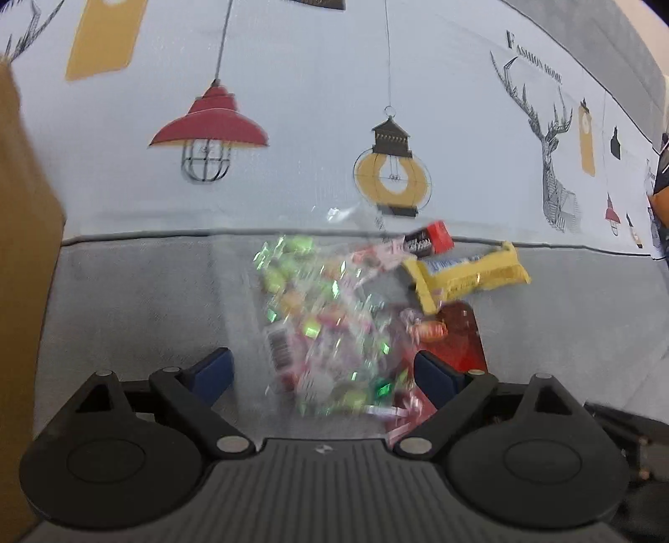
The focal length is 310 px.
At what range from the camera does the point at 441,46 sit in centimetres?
21.7

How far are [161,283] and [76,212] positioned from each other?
8.6 cm

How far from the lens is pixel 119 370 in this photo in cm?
12.8

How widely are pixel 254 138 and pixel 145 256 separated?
0.102 meters

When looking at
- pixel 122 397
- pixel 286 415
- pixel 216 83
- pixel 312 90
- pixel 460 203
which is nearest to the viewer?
pixel 122 397

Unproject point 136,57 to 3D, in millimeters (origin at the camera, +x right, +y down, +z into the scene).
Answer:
(-134, -154, 144)

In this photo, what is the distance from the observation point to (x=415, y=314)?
0.187m

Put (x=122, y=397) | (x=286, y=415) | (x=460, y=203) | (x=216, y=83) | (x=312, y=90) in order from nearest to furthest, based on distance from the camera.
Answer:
(x=122, y=397) → (x=286, y=415) → (x=216, y=83) → (x=312, y=90) → (x=460, y=203)

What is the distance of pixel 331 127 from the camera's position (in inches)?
7.97

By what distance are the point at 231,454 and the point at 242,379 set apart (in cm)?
9.5

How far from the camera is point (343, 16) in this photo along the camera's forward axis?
18.5 cm

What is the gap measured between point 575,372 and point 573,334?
4.0 centimetres

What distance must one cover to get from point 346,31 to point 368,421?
27.4cm

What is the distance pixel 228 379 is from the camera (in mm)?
133

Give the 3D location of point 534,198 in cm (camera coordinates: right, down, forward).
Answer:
(22.5, -8.7, 27.7)

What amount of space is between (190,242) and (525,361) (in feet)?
0.798

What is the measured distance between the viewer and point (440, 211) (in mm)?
233

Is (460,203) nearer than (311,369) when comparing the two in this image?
No

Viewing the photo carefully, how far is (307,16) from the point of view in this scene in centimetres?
17.7

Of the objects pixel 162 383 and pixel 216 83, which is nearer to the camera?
pixel 162 383

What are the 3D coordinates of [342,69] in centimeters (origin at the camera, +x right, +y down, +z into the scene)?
(1.1, -15.8, 19.7)

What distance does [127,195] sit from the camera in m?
0.163

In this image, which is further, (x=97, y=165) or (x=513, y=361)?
(x=513, y=361)
